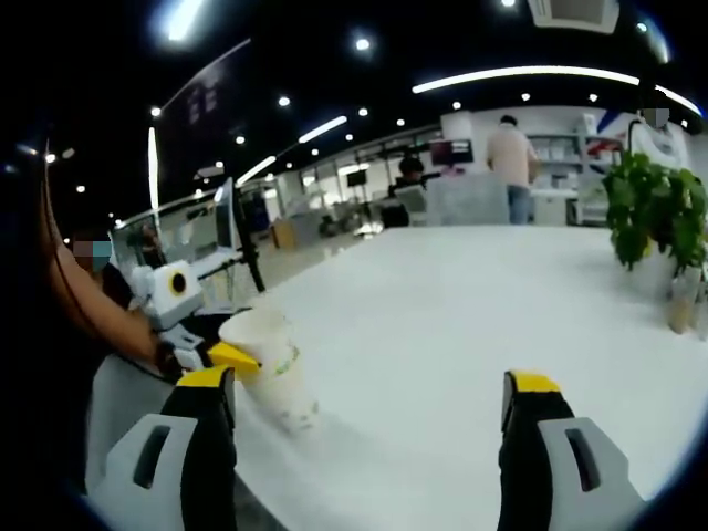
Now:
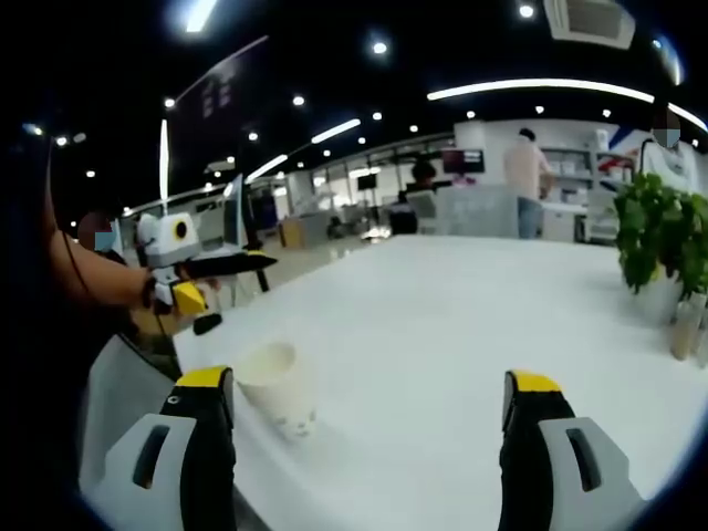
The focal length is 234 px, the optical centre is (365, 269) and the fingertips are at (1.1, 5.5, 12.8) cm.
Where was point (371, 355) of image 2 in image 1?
[369, 348]
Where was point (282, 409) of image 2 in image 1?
[284, 403]
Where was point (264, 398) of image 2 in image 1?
[266, 392]
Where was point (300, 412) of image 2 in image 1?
[303, 405]
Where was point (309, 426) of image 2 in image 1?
[312, 419]
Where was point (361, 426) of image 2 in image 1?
[363, 417]
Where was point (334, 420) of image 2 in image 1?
[338, 414]
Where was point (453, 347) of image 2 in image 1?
[450, 338]
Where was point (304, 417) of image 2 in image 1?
[307, 410]
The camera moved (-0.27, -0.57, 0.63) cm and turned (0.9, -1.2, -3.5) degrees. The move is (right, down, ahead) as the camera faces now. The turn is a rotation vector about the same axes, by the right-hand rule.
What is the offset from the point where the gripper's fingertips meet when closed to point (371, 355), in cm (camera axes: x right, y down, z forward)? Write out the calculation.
Match in image 1: (369, 348)
Lens distortion: small
Corrected for the turn = (369, 348) rotated by (-0.9, 1.2, 3.5) degrees = (369, 352)
Parallax in y = 352 − 355 = -3 px, too small to triangulate
Depth by eye ≈ 36.6 cm
Right of the camera ≈ 0.9 cm
Down from the camera ≈ 14.2 cm
From the fingertips = (right, down, depth) − fingertips = (0.9, 14.2, 36.6) − (1.1, 5.5, 12.8) = (-0.2, 8.7, 23.8) cm
Would the fingertips close on that exact spot? no
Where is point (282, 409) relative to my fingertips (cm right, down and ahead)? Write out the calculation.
Match in image 1: (284, 403)
Lens distortion: too large to triangulate
Depth by eye ≈ 18.8 cm
Right of the camera ≈ -8.1 cm
Down from the camera ≈ 13.7 cm
From the fingertips = (right, down, depth) − fingertips = (-8.1, 13.7, 18.8) − (1.1, 5.5, 12.8) = (-9.2, 8.2, 6.0) cm
Would the fingertips close on that exact spot? no
